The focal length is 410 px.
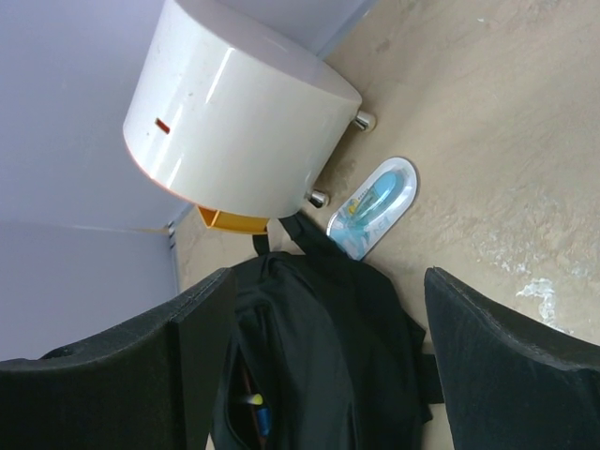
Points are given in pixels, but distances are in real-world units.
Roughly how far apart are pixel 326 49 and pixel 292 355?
0.440 meters

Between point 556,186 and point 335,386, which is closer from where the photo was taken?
point 556,186

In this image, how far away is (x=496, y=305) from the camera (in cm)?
9.9

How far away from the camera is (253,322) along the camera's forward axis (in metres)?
0.538

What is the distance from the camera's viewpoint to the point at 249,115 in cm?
40.4

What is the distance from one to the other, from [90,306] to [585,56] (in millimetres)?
987

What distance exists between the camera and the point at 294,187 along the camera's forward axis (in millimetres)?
488

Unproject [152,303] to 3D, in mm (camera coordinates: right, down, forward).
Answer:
(-356, 191, 1017)

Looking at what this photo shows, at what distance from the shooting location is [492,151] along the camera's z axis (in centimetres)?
38.8

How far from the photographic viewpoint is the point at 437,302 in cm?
12.6

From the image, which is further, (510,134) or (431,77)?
(431,77)

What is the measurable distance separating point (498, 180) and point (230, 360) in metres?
0.394

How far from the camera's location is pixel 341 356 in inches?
15.25

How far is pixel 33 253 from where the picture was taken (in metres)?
0.918

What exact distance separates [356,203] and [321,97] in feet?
0.519

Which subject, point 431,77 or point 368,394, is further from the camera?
point 431,77

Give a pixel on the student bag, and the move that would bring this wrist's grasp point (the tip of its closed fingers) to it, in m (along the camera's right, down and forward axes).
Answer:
(322, 357), offset (0.015, 0.131, 0.304)

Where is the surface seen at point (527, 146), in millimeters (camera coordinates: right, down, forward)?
(211, -73, 361)
